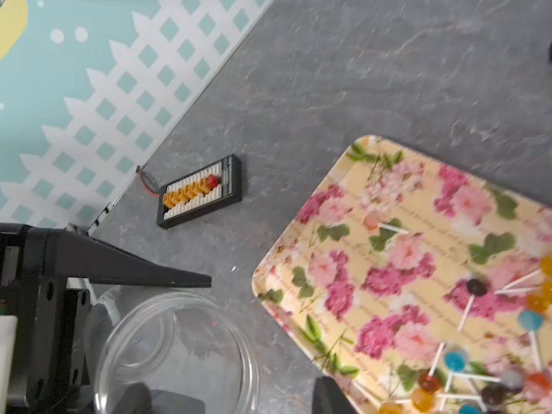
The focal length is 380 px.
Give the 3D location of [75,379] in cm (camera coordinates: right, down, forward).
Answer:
(-10.8, 8.6, 19.0)

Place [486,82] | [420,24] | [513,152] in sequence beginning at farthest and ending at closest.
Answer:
1. [420,24]
2. [486,82]
3. [513,152]

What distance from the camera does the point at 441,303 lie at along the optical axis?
1.124ft

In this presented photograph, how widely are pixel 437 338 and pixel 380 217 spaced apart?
118mm

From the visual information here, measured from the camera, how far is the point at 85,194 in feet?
2.309

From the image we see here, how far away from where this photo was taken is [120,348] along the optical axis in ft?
0.430

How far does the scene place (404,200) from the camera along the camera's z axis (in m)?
0.399

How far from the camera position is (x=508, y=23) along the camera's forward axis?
43.5cm

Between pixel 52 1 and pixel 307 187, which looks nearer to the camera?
pixel 307 187

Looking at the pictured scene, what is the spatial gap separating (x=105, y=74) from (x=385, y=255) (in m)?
0.545

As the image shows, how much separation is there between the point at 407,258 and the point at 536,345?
0.107 m

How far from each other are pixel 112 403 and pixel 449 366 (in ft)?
0.899

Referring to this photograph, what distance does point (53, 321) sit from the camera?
0.166 m

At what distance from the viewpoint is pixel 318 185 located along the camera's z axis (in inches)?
18.24

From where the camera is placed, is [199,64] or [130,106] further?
[199,64]

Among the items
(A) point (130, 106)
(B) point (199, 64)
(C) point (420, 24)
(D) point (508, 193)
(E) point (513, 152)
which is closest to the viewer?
(D) point (508, 193)

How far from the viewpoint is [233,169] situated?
523 millimetres

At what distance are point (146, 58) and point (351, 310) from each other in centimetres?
54.9

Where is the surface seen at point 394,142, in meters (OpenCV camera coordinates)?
(0.128, -0.068, 0.440)

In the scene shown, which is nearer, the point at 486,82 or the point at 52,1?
the point at 486,82

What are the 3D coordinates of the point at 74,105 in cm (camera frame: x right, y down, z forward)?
(-35.8, -16.8, 61.9)

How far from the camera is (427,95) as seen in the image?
445 mm

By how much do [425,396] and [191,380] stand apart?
240 mm
